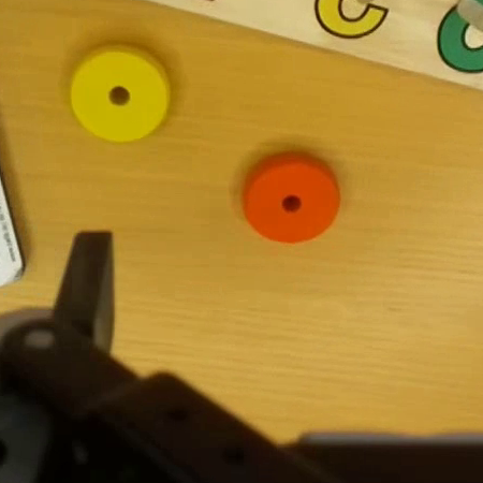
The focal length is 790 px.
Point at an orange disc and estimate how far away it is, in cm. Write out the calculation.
Location: (291, 199)
Opposite edges: (243, 198), (339, 198)
Apparent span = 339 - 243 = 96 px
Physical span ≈ 3.7 cm
Depth = focal length · physical span / apparent span = 790 · 3.7 / 96 = 30.4 cm
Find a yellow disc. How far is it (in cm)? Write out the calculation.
Location: (119, 86)
Opposite edges: (71, 93), (169, 93)
Apparent span = 169 - 71 = 98 px
Physical span ≈ 3.6 cm
Depth = focal length · physical span / apparent span = 790 · 3.6 / 98 = 29.0 cm
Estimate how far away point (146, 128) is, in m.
0.295
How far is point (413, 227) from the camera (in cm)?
31.9
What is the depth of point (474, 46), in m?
0.275
